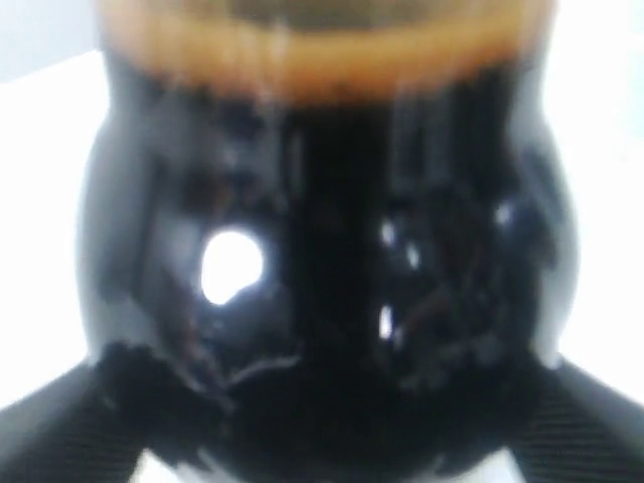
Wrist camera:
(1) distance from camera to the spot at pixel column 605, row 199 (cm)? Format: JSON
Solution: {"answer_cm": 32.7}
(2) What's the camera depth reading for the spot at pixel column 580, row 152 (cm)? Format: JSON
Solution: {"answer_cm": 34.9}
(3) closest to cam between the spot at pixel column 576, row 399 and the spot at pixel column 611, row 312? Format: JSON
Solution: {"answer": "spot at pixel column 576, row 399"}
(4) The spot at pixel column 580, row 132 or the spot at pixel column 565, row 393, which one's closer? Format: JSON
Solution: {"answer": "spot at pixel column 565, row 393"}
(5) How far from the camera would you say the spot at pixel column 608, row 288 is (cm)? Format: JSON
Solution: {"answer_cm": 27.8}
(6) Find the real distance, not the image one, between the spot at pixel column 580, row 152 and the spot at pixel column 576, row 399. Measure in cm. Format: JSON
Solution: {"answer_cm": 30.0}
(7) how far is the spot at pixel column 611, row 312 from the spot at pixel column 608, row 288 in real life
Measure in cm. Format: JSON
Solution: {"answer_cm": 1.7}
